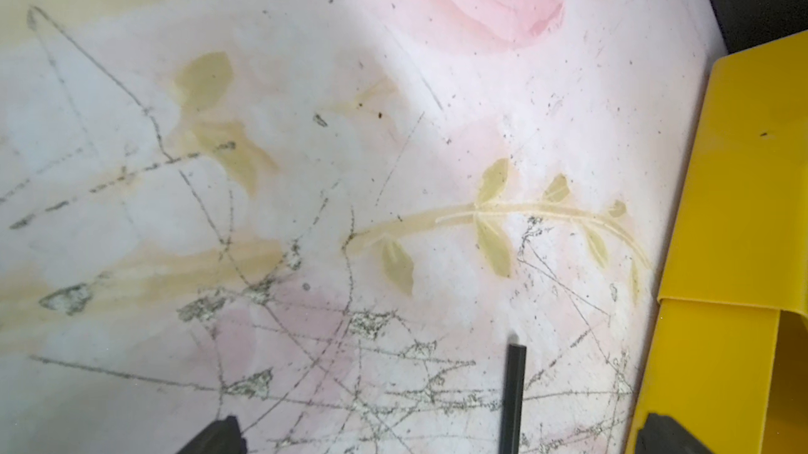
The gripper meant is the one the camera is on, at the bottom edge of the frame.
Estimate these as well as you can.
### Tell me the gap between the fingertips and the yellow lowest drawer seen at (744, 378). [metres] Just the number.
0.189

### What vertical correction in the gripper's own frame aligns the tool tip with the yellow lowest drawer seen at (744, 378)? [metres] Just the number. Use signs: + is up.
-0.077

